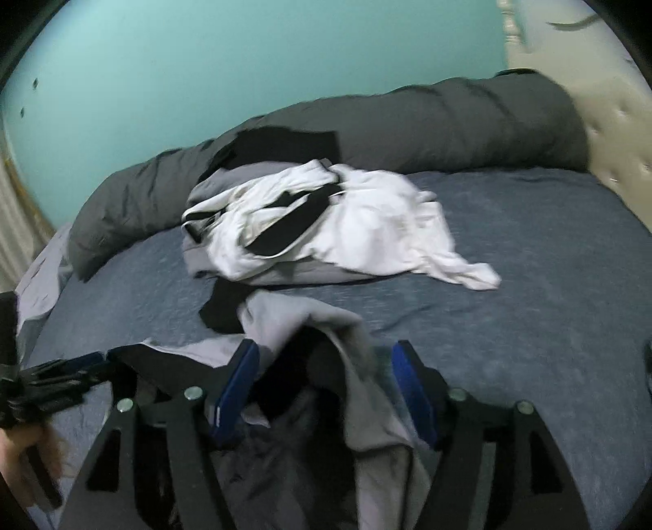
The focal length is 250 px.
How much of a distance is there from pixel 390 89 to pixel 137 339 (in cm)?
90.9

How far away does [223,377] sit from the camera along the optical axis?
0.082m

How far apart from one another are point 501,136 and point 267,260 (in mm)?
501

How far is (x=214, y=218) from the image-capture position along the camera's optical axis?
34.9 centimetres

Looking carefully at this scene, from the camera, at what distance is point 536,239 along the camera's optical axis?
28.1cm

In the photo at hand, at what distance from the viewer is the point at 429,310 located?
269 mm

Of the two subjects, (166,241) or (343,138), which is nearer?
(343,138)

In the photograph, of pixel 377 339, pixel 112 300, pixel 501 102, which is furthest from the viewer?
pixel 112 300

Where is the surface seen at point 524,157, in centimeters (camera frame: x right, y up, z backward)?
(42.3, 26.2, -35.9)

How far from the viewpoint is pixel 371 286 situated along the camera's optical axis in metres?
0.313

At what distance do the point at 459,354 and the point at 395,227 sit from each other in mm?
174

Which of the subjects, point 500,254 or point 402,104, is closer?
point 500,254

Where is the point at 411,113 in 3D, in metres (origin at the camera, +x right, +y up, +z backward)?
(0.174, 0.342, -0.409)

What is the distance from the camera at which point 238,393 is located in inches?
3.26

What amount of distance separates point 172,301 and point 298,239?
0.270m

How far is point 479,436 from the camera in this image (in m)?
0.051

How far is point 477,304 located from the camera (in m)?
0.254
